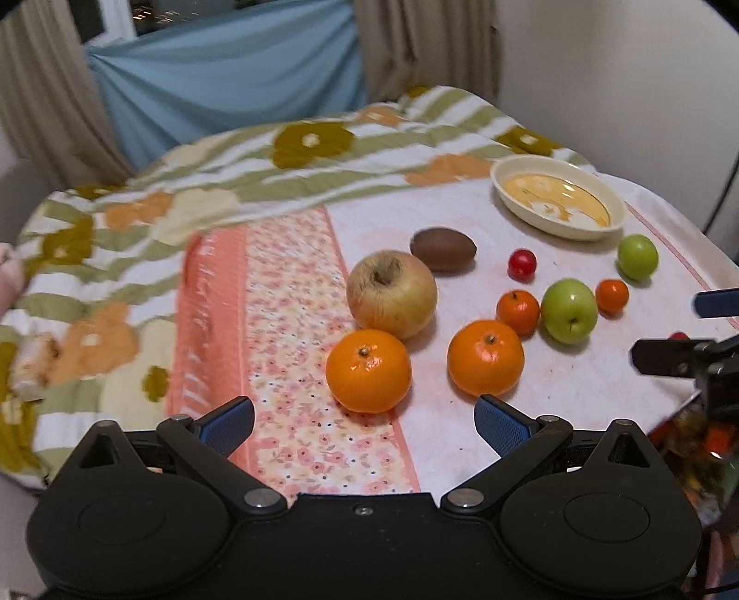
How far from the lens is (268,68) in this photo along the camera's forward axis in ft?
3.74

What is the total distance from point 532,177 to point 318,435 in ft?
1.51

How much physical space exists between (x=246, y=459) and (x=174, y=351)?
101 millimetres

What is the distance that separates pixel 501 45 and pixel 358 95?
0.72 metres

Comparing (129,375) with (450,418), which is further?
(129,375)

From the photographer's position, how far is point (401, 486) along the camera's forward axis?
0.21 meters

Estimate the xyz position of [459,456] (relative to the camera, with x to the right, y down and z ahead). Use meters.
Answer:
(0.066, 0.095, 0.222)

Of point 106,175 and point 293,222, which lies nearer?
point 293,222

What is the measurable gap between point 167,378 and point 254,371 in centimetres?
34.1

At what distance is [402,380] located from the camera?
0.765 ft

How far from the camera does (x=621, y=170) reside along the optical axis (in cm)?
85.4

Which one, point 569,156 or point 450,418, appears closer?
point 450,418

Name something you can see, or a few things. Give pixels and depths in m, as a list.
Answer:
- yellowish apple (391, 293): 0.252 m
- empty cream bowl (508, 177): 0.437 m
- kiwi (443, 249): 0.320 m

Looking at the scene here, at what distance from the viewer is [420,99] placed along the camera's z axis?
1.11 metres

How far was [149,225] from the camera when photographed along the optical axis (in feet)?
2.60

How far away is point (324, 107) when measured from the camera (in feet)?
4.46

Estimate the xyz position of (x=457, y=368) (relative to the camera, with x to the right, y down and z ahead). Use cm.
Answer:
(6.5, 3.3, 23.7)

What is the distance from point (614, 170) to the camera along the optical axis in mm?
882
